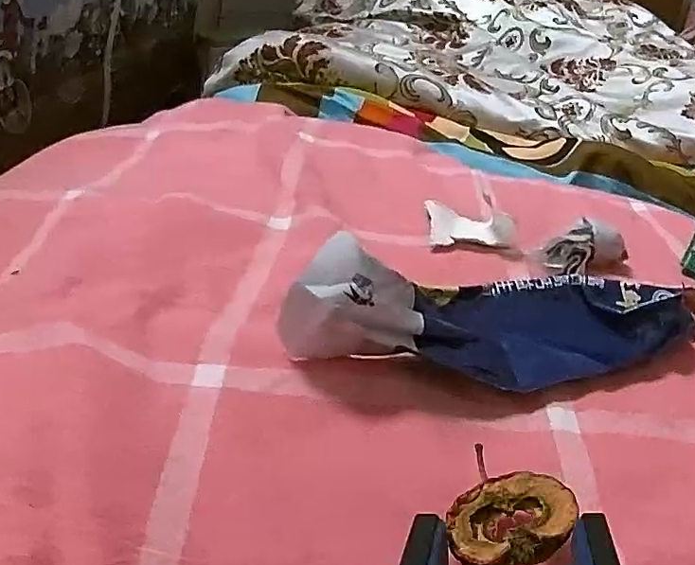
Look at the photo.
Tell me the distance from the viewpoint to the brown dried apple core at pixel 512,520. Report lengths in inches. About 4.7in from the camera.
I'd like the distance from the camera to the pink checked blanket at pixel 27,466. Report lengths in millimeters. I'd say 134mm.
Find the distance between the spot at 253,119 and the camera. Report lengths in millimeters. Roughly 351mm.
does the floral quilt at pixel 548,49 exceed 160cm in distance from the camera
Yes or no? no
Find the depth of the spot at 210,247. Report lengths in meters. About 0.231m.
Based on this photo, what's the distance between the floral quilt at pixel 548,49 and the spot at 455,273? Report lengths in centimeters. It's about 98.0cm.
